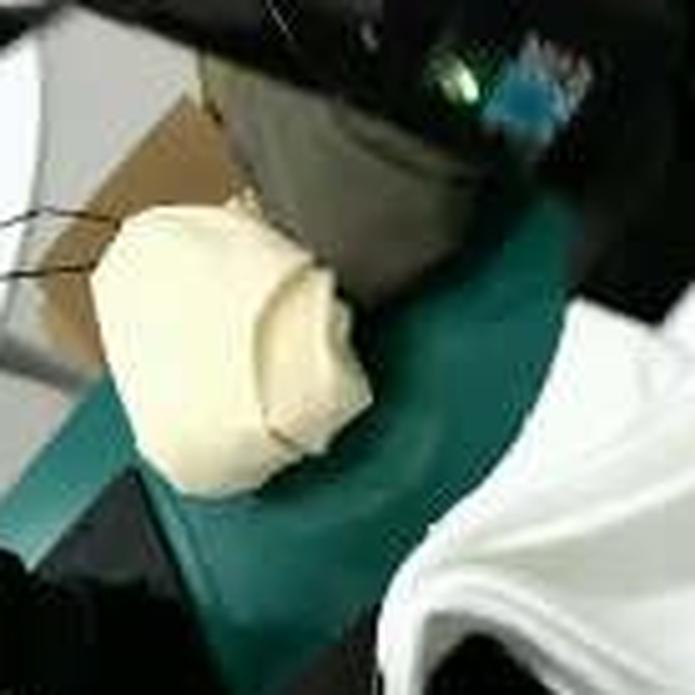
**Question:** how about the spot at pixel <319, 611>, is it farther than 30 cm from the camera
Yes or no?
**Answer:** yes

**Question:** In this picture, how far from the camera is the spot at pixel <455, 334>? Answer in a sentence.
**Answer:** Looking through the camera, the spot at pixel <455, 334> is about 60.3 cm away.

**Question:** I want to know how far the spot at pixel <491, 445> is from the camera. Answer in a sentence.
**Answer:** The spot at pixel <491, 445> is at a depth of 56.2 cm.

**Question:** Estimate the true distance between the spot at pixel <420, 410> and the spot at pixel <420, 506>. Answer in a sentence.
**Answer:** Between the spot at pixel <420, 410> and the spot at pixel <420, 506>, the distance is 5.2 cm.

